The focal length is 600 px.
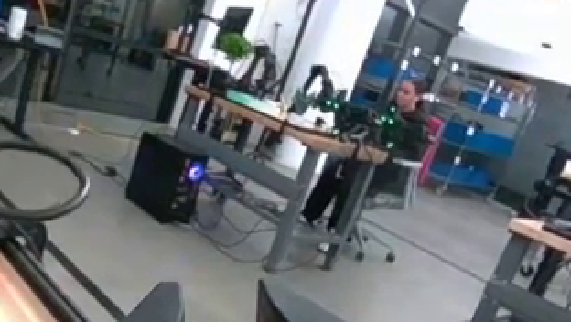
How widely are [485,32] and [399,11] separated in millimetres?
750

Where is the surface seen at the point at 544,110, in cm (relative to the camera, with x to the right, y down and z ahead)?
(210.4, -40.1, 545.7)

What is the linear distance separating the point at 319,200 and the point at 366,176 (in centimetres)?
31.5

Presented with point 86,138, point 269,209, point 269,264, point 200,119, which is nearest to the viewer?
point 269,264

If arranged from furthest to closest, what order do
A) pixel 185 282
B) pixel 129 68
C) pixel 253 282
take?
1. pixel 129 68
2. pixel 253 282
3. pixel 185 282

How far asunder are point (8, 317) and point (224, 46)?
343.2cm

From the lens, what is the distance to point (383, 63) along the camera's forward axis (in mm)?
5361

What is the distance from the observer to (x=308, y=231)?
357.7 centimetres

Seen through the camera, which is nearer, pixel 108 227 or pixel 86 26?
pixel 108 227

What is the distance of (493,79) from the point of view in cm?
551.8

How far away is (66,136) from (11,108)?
1.487ft

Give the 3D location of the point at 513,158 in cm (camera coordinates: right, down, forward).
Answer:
(191.1, -0.7, 555.9)

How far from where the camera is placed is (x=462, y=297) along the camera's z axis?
4.010 m

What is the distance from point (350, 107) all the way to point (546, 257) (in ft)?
4.217

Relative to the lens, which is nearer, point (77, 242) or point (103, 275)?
point (103, 275)

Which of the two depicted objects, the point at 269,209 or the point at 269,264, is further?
the point at 269,209

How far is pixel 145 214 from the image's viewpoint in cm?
348.8

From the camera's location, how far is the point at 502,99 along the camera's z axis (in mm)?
5500

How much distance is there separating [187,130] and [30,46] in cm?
120.5

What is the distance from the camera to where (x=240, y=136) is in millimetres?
3808

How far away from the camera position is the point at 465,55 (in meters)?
5.611

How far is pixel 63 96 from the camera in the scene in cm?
483.1

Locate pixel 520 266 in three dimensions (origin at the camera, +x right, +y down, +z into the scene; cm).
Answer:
(102.4, 47.5, 284.3)
